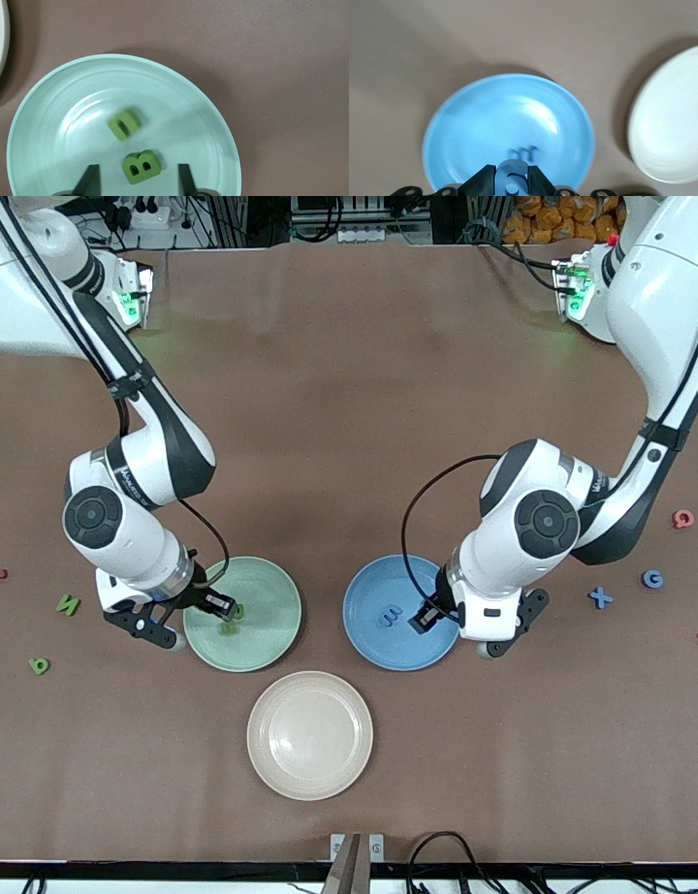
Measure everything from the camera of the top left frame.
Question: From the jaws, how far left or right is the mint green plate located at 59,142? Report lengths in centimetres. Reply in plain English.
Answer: Seen from the wrist camera, the mint green plate located at 59,142 is offset from the fingertips by 7.8 cm to the left.

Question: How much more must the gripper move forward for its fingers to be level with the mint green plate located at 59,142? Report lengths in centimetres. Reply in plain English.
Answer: The along-axis distance from the fingertips to the mint green plate located at 59,142 works out to 6.4 cm.

